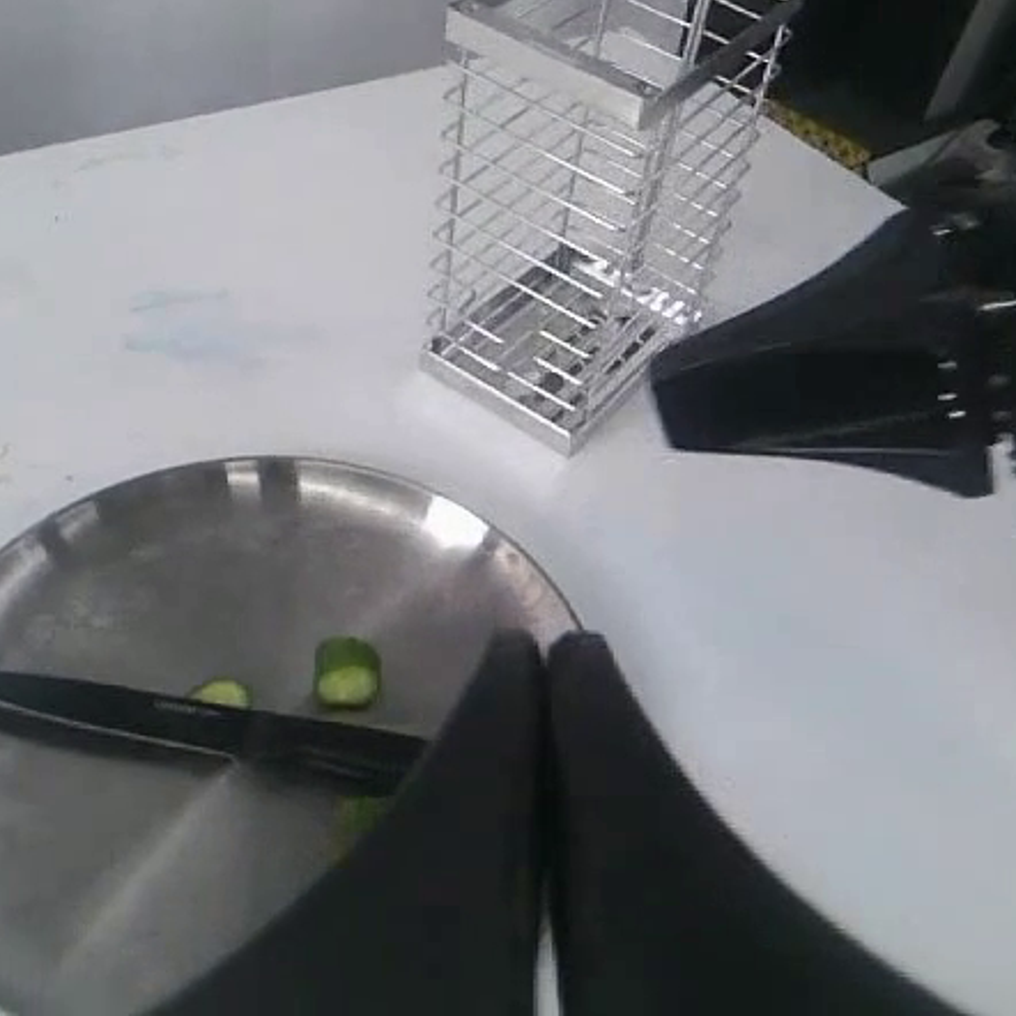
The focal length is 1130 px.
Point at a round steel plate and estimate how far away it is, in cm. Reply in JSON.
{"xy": [65, 879], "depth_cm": 38.0}
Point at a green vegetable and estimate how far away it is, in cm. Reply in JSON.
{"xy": [345, 660], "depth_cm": 44.1}
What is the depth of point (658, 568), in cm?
53.3
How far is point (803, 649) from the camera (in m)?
0.509
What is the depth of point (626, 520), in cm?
55.5
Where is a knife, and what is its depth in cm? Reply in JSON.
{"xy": [332, 752], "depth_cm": 42.6}
